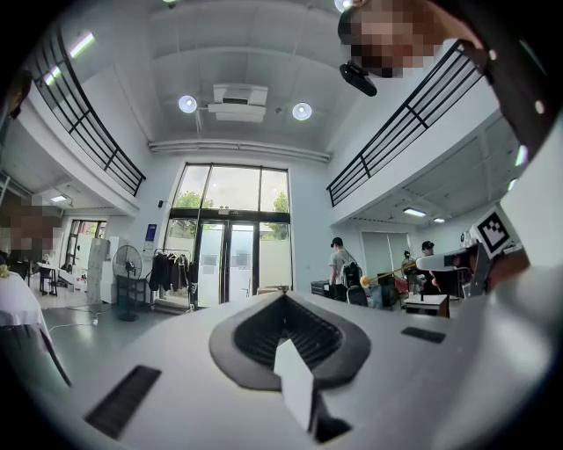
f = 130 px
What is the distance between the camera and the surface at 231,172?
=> 3.97 m
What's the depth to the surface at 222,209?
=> 3.48 m
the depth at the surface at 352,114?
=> 2.73 m
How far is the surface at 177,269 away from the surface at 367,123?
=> 5.59 m
